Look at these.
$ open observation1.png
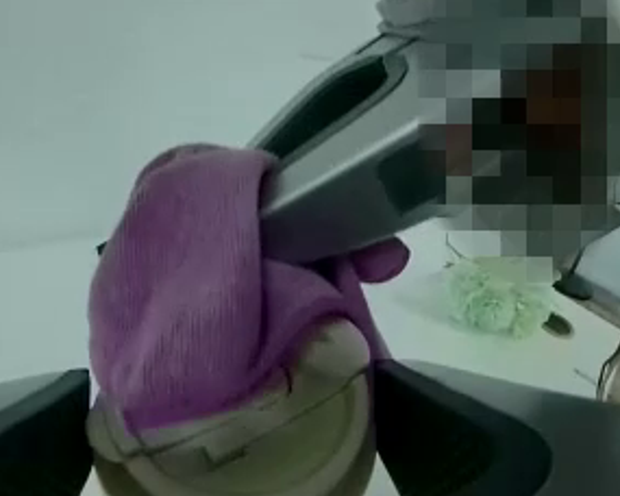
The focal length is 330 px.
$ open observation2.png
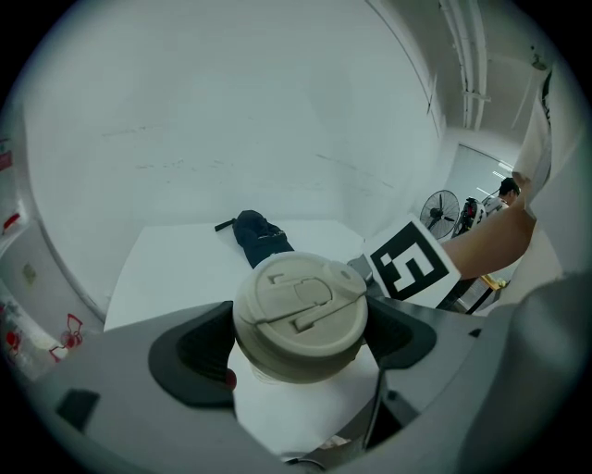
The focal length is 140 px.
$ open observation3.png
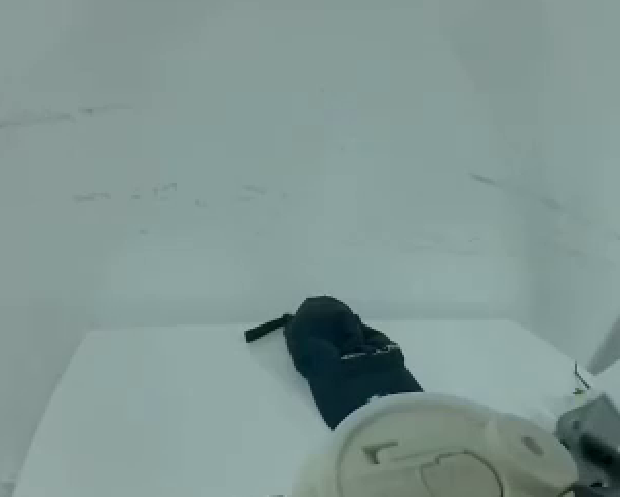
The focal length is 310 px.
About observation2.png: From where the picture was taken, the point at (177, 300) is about 20.4 cm away.
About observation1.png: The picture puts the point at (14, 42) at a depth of 27.8 cm.
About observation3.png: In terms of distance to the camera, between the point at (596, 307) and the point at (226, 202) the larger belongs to the point at (596, 307).
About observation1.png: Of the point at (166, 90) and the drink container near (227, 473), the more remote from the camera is the point at (166, 90).
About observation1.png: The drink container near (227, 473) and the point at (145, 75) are 51.7 cm apart.
